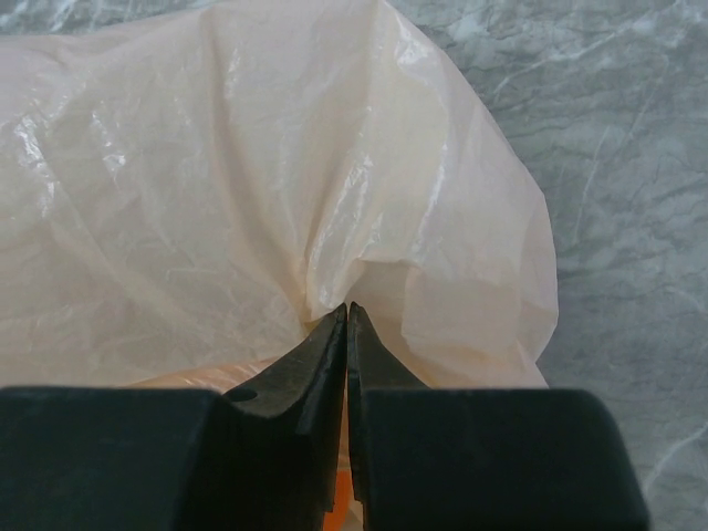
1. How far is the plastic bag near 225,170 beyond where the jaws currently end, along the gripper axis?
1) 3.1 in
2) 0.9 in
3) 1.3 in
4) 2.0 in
1)
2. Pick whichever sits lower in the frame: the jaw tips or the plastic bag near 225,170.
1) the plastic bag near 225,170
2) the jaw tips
2)
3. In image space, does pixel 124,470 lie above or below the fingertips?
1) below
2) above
1)
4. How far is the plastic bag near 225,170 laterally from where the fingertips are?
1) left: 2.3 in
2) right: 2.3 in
1)
